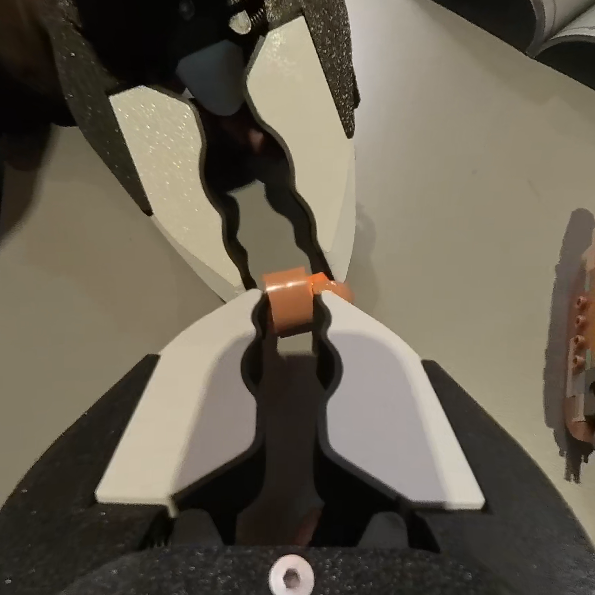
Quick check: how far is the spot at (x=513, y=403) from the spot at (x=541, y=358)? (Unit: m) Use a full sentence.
The real-world distance between the spot at (x=513, y=403) and the spot at (x=541, y=358) is approximately 0.022 metres.

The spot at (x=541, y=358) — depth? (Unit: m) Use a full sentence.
The estimated depth of the spot at (x=541, y=358) from the camera is 0.153 metres.

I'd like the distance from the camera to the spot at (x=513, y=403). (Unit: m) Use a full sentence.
The spot at (x=513, y=403) is at a depth of 0.148 metres.

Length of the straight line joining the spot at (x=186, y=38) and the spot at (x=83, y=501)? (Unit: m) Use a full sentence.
A straight line from the spot at (x=186, y=38) to the spot at (x=83, y=501) would be 0.141 metres long.

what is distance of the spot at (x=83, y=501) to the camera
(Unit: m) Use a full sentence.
Looking through the camera, the spot at (x=83, y=501) is about 0.060 metres away.

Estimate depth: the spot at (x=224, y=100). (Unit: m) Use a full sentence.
The distance between the lens and the spot at (x=224, y=100) is 0.159 metres.

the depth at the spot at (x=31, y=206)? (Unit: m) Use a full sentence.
The camera sees the spot at (x=31, y=206) at a depth of 0.237 metres.

